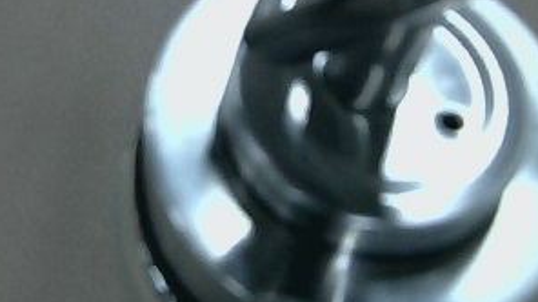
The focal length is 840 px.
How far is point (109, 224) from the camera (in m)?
0.26
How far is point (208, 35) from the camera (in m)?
0.10
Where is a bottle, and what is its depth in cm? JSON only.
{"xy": [358, 197], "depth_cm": 8.6}
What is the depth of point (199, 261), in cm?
8.9
